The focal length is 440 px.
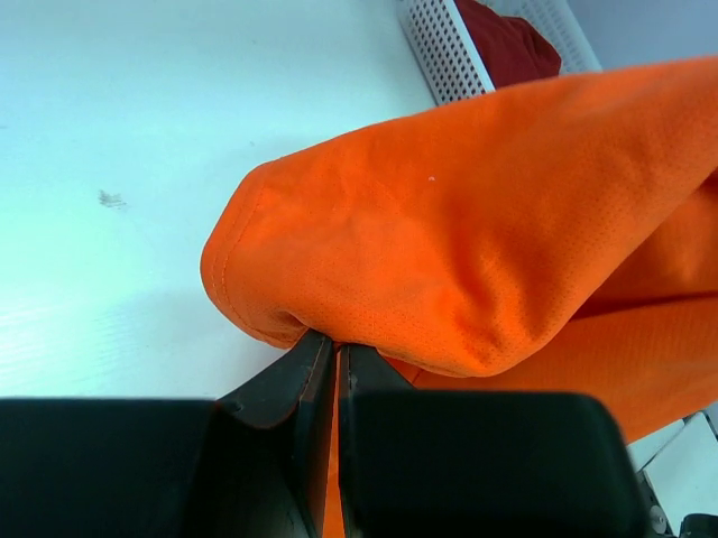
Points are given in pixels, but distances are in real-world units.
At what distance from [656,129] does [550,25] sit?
0.633 metres

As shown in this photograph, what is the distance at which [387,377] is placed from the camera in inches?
3.63

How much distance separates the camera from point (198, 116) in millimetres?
406

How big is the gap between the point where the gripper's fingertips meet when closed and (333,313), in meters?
0.028

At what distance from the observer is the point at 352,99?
50.6 centimetres

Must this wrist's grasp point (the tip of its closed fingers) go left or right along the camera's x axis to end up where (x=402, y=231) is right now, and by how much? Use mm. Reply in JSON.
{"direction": "right", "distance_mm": 22}

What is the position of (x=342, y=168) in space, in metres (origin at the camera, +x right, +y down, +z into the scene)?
(-0.004, -0.040, 0.164)

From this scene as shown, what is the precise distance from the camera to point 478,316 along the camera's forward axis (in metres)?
0.133

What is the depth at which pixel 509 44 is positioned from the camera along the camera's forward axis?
0.539 meters

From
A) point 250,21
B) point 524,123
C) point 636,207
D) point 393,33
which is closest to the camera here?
point 636,207

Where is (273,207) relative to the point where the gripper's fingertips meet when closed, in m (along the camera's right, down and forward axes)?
(-0.024, -0.042, 0.011)

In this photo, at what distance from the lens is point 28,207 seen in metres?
0.316

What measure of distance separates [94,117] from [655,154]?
1.298 ft

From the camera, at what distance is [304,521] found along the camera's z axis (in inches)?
3.02

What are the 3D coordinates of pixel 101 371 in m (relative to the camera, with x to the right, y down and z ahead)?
(-0.177, 0.067, 0.304)

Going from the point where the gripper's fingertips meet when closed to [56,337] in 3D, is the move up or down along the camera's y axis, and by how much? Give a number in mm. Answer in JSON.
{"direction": "down", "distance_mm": 26}

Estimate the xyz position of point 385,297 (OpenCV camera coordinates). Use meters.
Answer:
(0.009, 0.006, 0.127)

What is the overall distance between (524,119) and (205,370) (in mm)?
284

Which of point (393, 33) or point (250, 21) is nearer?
point (250, 21)

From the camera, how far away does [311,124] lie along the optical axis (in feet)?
1.525

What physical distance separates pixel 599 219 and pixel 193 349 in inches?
11.72

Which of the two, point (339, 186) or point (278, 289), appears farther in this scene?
point (339, 186)

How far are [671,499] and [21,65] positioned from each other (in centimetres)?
81.1

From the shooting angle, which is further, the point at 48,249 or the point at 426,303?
the point at 48,249

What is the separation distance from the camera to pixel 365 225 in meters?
0.151

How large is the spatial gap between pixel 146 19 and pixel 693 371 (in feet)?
1.627

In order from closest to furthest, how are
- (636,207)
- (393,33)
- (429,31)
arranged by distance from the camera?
1. (636,207)
2. (429,31)
3. (393,33)
